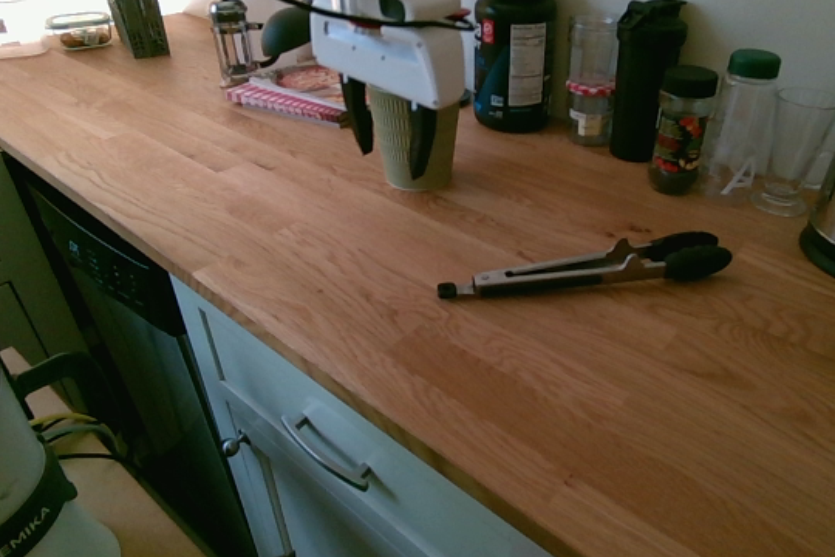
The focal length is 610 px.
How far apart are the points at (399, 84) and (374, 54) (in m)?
0.040
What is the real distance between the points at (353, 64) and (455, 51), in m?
0.127
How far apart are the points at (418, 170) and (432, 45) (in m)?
0.155
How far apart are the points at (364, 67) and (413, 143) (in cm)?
9.2
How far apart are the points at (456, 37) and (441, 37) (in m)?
0.019
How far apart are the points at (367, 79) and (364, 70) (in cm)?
1.0
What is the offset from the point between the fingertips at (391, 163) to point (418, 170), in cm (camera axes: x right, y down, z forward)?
3.3, 1.2, -3.5
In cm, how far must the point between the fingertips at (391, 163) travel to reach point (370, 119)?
5.7
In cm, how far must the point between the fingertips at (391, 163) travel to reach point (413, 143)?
6.9
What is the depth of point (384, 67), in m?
0.601
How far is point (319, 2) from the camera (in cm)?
63.6
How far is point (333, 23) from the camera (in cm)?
62.5
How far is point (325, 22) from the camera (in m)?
0.632
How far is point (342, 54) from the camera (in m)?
0.637
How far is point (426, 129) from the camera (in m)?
0.630
